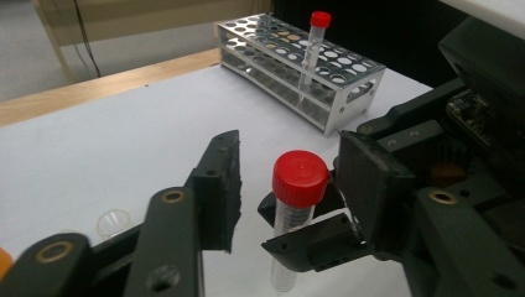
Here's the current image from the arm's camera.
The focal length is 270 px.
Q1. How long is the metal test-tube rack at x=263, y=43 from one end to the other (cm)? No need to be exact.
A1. 25 cm

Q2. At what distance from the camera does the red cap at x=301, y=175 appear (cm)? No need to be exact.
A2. 10 cm

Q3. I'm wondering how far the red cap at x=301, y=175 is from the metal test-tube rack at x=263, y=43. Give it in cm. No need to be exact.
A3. 32 cm

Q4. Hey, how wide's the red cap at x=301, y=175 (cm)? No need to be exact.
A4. 2 cm

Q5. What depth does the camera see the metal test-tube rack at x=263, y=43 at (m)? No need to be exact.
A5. 0.38 m

